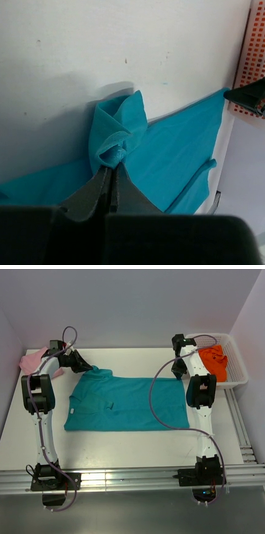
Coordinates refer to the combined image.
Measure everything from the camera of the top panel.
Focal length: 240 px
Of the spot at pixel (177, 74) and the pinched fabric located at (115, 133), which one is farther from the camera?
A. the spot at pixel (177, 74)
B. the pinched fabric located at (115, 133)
A
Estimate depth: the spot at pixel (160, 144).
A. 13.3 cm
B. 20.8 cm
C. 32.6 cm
C
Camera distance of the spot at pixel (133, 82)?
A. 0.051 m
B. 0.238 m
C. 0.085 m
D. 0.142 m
B
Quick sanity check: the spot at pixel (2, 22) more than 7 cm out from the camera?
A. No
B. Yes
B
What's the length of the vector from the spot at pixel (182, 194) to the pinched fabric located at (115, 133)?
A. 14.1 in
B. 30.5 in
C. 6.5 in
A
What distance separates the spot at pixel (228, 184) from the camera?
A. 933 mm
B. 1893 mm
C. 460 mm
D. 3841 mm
A
